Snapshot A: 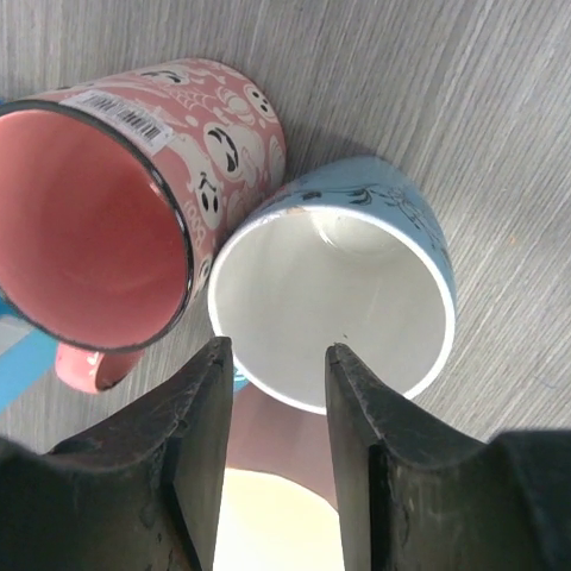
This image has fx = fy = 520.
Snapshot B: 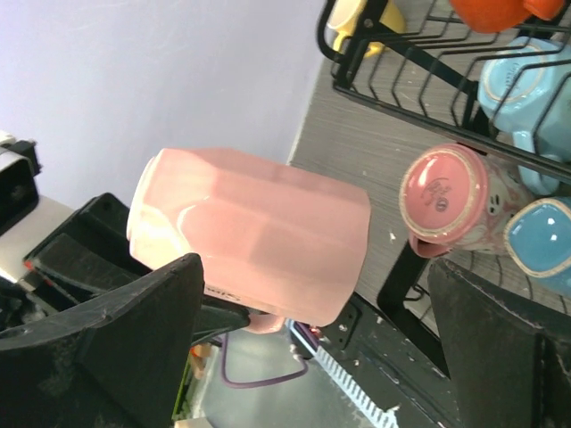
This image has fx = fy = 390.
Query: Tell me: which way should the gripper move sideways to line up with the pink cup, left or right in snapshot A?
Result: Left
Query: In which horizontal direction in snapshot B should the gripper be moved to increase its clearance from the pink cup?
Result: Left
